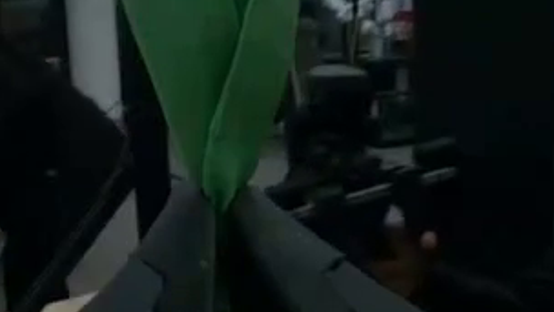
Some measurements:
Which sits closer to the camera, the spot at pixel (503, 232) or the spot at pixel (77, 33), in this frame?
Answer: the spot at pixel (503, 232)
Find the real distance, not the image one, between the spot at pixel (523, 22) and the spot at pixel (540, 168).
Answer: 0.54 m
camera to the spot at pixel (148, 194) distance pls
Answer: 0.67 m
